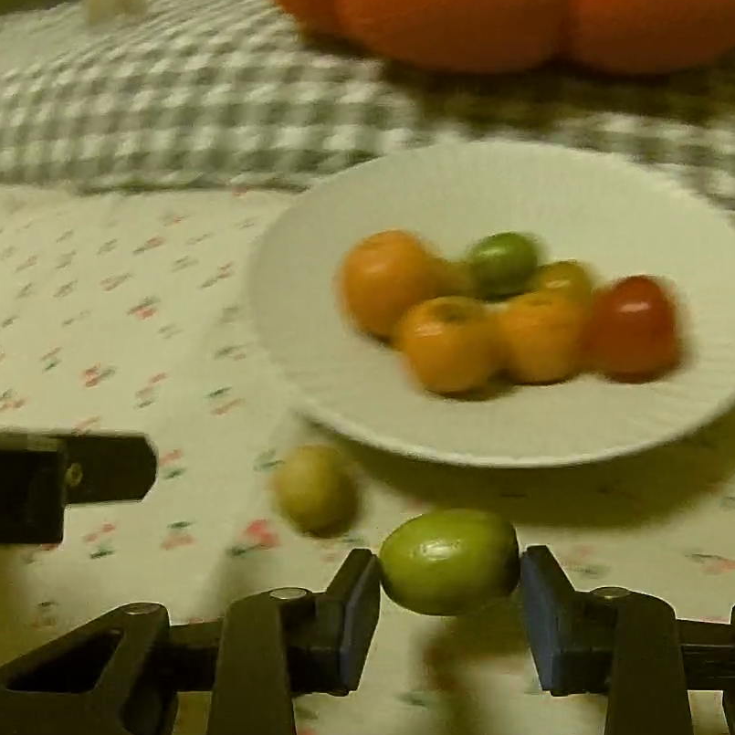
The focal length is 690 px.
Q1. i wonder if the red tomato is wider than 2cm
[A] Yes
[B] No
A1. [A]

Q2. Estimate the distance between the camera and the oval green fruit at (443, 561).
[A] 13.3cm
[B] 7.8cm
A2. [A]

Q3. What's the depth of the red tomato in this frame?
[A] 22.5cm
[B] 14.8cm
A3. [A]

